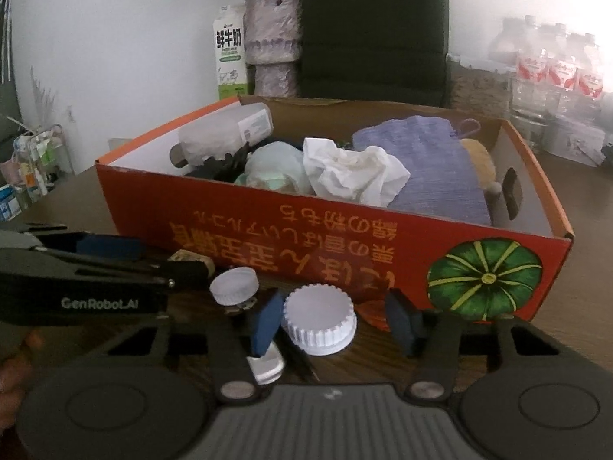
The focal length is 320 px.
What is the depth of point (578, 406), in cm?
4.1
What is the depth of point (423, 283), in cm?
16.2
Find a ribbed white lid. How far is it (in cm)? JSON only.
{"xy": [320, 319], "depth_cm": 16.1}
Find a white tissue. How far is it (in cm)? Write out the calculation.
Pixel: (370, 177)
Opposite edges: (304, 165), (407, 181)
Apparent span = sqrt((407 - 304)^2 + (181 - 165)^2) = 104 px
Physical span: about 7.3 cm
Distance = focal length * physical span / apparent span = 320 * 7.3 / 104 = 22.5 cm
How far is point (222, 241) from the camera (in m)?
0.196
